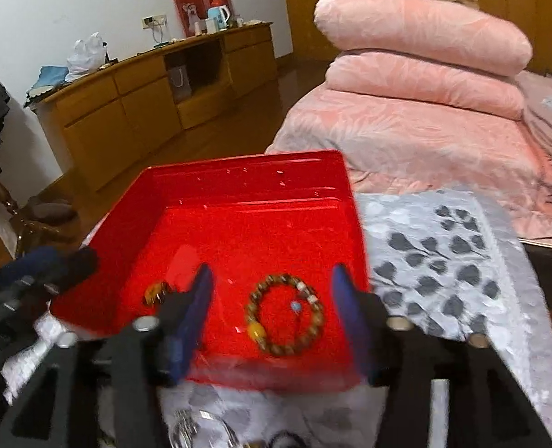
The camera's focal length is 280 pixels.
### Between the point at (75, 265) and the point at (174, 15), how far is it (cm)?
It comes to 253 cm.

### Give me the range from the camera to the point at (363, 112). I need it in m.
The camera is 0.67 m from the point at (363, 112).

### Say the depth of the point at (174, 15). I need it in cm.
177 cm from the camera.

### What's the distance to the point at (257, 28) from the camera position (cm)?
Roughly 207 cm.

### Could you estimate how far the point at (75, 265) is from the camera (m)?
Roughly 0.12 m from the viewpoint.

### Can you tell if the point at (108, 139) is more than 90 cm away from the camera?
yes

